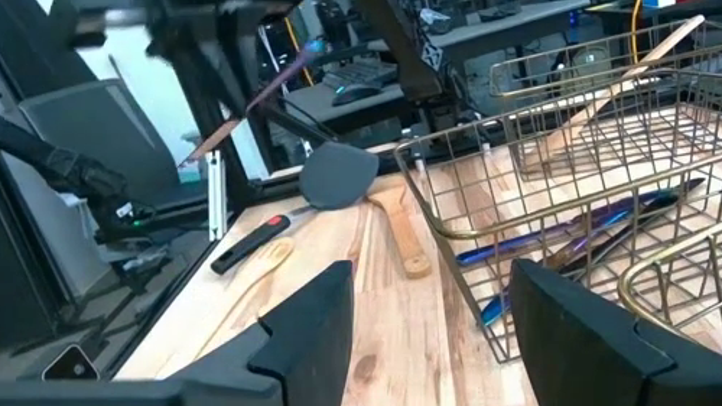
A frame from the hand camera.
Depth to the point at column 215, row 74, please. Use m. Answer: Somewhere near 0.336 m.
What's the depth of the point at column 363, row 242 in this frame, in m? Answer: Looks like 0.564 m.
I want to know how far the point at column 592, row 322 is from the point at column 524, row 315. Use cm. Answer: That's roughly 2.3 cm.
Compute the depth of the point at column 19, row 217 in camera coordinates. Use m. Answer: Estimated at 2.594 m.
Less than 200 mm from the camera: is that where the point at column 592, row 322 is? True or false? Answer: true
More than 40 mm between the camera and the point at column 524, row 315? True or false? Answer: true
